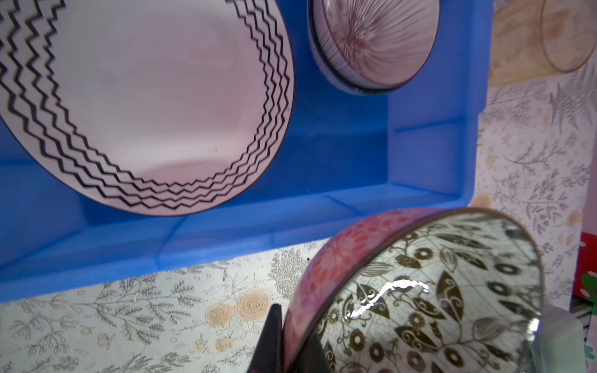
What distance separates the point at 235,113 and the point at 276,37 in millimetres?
70

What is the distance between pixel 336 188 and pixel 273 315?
0.189 meters

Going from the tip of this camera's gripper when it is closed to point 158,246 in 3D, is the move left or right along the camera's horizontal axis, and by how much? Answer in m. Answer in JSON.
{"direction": "left", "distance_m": 0.090}

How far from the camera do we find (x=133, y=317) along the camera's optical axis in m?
0.230

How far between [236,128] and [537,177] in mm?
474

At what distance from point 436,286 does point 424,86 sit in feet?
0.594

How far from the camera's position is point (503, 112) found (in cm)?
30.2

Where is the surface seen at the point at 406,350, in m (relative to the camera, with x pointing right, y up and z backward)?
(0.068, -0.085, -0.122)

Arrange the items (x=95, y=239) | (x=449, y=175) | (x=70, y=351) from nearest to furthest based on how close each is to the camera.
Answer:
1. (x=95, y=239)
2. (x=449, y=175)
3. (x=70, y=351)

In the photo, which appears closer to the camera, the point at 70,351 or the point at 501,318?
the point at 501,318

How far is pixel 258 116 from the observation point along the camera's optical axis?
7.77 inches

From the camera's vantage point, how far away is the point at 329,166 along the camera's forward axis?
0.813 ft

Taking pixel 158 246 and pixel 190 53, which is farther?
pixel 190 53

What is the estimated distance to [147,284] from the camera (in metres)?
0.228

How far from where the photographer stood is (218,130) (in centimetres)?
19.9

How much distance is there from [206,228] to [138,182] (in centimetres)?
7.1

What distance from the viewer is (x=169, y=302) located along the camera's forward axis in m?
0.237

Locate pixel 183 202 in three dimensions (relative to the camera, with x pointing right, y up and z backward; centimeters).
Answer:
(-9.0, -0.5, -17.7)

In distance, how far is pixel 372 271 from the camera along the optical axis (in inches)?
4.57

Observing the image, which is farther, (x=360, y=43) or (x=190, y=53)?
(x=360, y=43)

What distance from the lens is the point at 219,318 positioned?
0.253 metres

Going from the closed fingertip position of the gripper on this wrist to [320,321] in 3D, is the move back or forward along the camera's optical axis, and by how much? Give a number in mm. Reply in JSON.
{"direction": "back", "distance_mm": 29}

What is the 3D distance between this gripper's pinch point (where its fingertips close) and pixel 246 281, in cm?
17.4

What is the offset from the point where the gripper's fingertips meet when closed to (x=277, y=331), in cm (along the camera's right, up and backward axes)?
(-0.4, 0.5, 1.9)

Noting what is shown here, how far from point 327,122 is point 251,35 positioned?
10.9 cm

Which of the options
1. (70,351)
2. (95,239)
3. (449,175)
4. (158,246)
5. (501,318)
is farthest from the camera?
(70,351)

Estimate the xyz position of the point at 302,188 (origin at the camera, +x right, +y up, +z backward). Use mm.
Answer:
(14, 7, -244)
